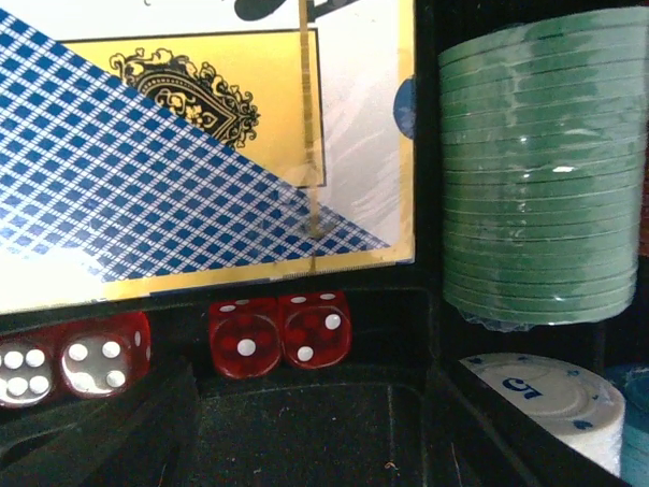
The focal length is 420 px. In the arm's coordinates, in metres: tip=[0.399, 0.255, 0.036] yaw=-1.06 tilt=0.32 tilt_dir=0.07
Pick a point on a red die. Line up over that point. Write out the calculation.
Red die: pixel (244, 326)
Spot straight below the gripper: (307, 367)
Error right in the image ≈ -0.015 m
Error up in the image ≈ 0.012 m
Image right, in the arm's axes = (cos(yaw), sin(yaw)) = (cos(-1.06), sin(-1.06)) = (0.489, -0.872)
Image up, in the arm's axes = (-sin(yaw), cos(yaw)) = (0.872, 0.489)
Move = error right * image right + error up * image up = -0.015 * (0.489, -0.872) + 0.012 * (0.872, 0.489) = (0.003, 0.019) m
Goal = tip + move = (0.399, 0.255) + (0.003, 0.019) = (0.402, 0.274) m
Distance to move = sqrt(0.003^2 + 0.019^2) = 0.019 m
Lined up to begin with (within 0.02 m)? 0.019 < 0.02, so yes
